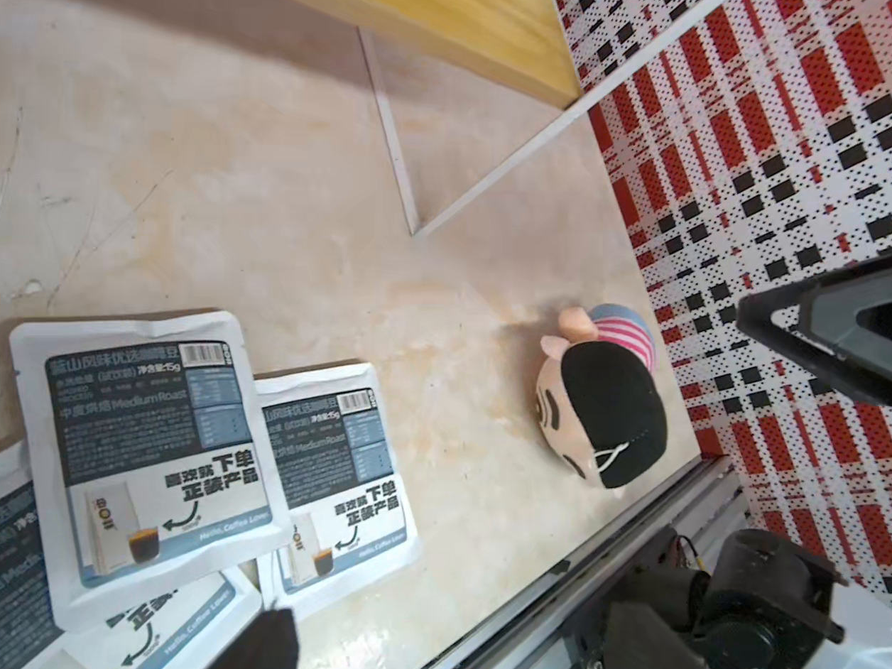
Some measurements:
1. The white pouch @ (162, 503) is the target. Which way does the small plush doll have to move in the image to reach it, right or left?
Left
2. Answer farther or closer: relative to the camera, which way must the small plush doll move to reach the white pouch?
Closer
